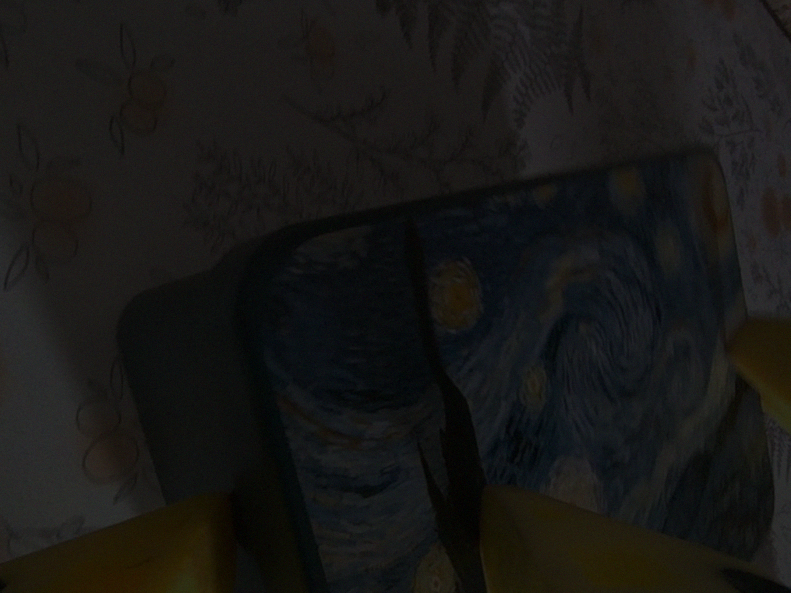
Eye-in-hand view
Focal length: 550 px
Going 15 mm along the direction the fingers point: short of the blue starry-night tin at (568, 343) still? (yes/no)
Yes.
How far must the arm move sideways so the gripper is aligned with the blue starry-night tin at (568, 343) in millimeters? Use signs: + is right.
43
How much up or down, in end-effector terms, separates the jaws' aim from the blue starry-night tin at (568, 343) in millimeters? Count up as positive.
19
